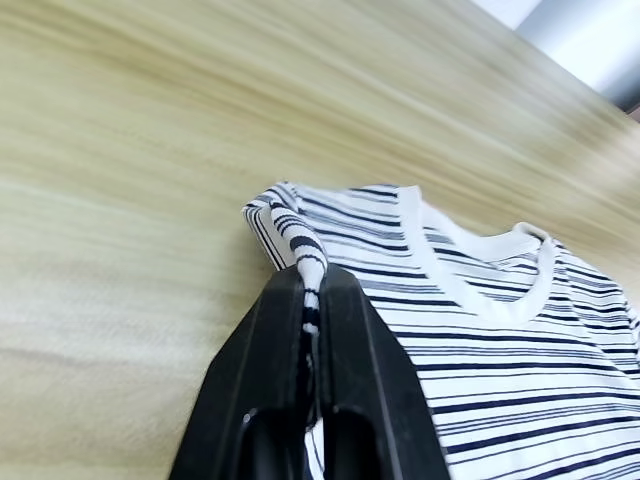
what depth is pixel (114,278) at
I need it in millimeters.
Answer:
121
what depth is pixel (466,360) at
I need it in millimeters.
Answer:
159
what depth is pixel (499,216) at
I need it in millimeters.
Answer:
274
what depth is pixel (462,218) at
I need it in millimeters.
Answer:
246
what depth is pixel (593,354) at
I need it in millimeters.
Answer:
208
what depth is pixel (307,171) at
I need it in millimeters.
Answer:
196
